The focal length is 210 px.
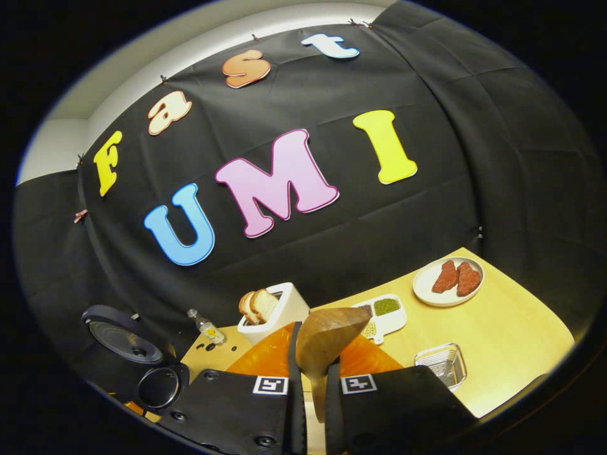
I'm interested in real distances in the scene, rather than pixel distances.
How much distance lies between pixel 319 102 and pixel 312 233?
562 mm

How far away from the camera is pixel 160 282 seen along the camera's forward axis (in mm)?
751

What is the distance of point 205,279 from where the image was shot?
0.741 m

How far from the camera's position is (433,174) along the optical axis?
67.2 centimetres

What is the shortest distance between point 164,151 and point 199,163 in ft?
0.697

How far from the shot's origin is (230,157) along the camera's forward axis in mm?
648

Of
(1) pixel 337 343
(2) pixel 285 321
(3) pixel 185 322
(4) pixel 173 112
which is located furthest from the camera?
(3) pixel 185 322

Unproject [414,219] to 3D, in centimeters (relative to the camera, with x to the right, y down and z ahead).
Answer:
(42.1, -3.6, 69.8)

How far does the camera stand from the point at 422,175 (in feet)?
2.211

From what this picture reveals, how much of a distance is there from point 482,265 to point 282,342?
0.600 m

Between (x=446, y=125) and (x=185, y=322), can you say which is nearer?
(x=446, y=125)

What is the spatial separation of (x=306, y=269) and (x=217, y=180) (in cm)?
48.2

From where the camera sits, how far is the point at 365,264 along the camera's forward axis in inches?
28.29

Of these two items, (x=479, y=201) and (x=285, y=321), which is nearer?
(x=285, y=321)

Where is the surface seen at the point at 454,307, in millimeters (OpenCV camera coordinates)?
(353, 212, 349)

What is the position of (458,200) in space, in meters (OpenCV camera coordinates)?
(0.661, -0.140, 0.685)

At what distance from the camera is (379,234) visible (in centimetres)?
70.2

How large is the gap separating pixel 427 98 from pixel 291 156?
2.381 feet

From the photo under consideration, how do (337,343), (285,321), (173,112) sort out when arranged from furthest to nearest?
(173,112) → (285,321) → (337,343)

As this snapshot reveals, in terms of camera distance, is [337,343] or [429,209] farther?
[429,209]

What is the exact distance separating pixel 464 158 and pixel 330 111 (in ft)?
2.090

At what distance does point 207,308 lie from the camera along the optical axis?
30.22 inches

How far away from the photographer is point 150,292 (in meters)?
0.759
